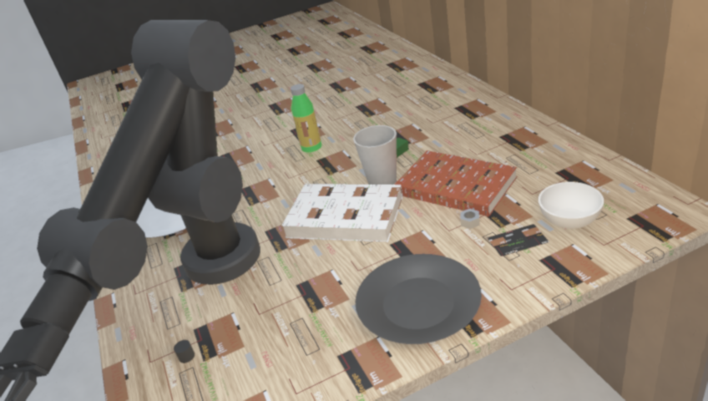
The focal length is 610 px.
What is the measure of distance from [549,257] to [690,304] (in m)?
0.376

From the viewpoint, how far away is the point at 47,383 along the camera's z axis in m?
1.826

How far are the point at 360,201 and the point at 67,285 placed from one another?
1.678 feet

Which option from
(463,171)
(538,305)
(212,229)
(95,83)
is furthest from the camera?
(95,83)

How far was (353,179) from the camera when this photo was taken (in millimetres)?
1246

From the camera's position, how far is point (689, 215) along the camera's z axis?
38.87 inches

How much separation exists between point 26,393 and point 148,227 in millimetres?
508

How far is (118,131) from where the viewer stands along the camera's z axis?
90.8cm

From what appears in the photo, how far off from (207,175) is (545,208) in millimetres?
567

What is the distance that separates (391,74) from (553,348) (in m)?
0.854

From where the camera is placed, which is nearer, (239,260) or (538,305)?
(538,305)

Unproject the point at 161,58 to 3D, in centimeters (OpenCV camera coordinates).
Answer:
(-28.6, -21.2, 90.0)

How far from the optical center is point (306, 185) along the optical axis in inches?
47.26

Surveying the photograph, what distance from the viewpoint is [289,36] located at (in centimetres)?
203.3

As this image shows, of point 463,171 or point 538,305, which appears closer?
point 538,305

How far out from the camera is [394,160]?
1.176 meters

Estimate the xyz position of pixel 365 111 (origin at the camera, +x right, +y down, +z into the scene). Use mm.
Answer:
(28, -218, 1486)

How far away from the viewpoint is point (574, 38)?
1.152 m

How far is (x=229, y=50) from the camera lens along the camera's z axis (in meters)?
0.950

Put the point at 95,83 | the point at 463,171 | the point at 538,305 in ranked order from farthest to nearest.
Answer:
the point at 95,83 → the point at 463,171 → the point at 538,305

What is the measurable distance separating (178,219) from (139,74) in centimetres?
36.9

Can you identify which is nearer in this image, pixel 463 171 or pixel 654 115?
pixel 654 115

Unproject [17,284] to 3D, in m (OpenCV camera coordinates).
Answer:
(-1.258, 0.314, 2.264)
